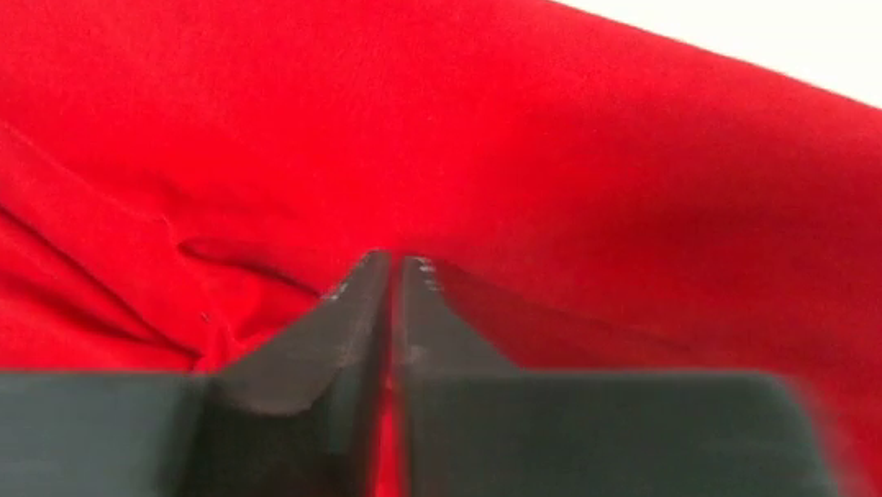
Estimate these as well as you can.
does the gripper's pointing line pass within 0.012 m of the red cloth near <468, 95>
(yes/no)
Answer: no
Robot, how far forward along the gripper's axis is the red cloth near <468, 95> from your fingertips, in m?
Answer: Approximately 0.036 m.
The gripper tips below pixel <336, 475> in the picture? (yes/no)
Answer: No.
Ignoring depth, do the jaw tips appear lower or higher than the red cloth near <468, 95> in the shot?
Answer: Lower.
